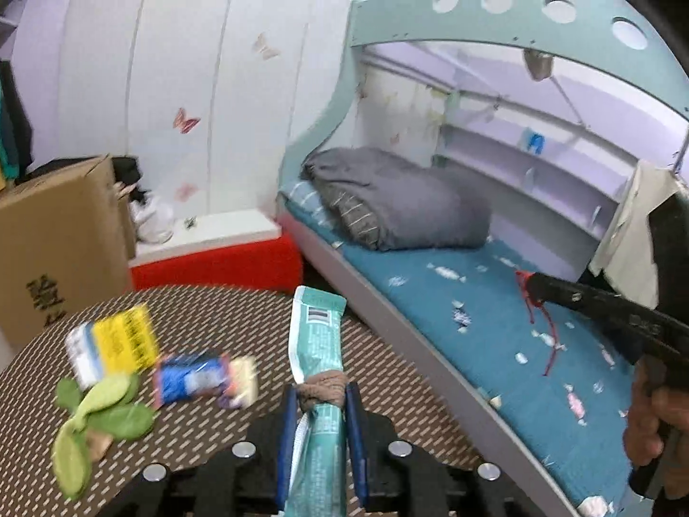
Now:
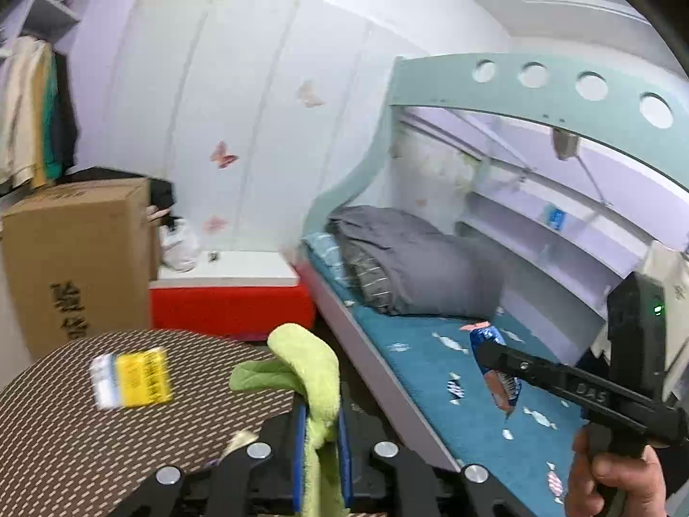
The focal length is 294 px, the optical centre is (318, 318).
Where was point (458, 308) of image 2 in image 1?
[450, 238]
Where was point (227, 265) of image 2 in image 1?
[205, 229]
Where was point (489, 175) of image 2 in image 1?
[461, 107]
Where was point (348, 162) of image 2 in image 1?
[314, 107]
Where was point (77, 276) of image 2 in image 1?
[50, 268]
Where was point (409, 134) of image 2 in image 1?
[374, 74]
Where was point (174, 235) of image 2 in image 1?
[146, 208]
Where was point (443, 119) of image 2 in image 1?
[407, 54]
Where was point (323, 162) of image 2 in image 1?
[288, 110]
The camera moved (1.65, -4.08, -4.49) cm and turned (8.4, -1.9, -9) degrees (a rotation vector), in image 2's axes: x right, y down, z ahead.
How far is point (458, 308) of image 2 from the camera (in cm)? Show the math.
Match in image 1: (450, 238)
Lens distortion: too large to triangulate
Depth ≈ 128.1 cm
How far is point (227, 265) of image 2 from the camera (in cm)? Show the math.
Match in image 1: (205, 229)
Lens distortion: too large to triangulate
Depth ≈ 131.4 cm
